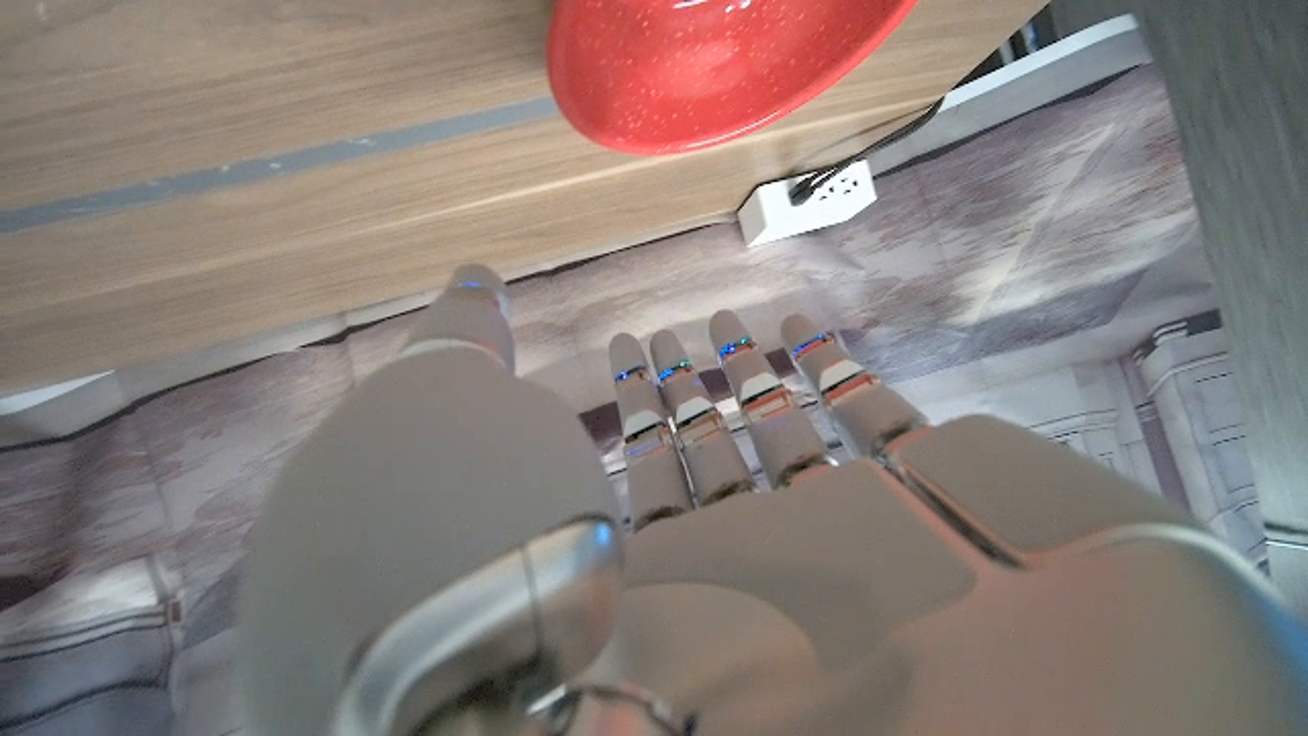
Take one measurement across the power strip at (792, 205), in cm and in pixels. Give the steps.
Actual size ~ 14.8 cm
Opposite edges: (741, 220), (871, 184)
Size in pixels = sqrt((871 - 741)**2 + (220 - 184)**2) = 135 px
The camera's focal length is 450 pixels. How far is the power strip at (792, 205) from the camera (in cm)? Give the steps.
Distance from the camera = focal length * actual size / size in pixels = 450 * 14.8 / 135 = 49.3 cm
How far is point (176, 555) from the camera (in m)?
0.475
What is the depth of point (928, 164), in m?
0.557
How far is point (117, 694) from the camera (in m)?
0.451
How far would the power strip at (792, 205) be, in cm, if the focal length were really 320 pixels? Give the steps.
Distance from the camera = focal length * actual size / size in pixels = 320 * 14.8 / 135 = 35.1 cm
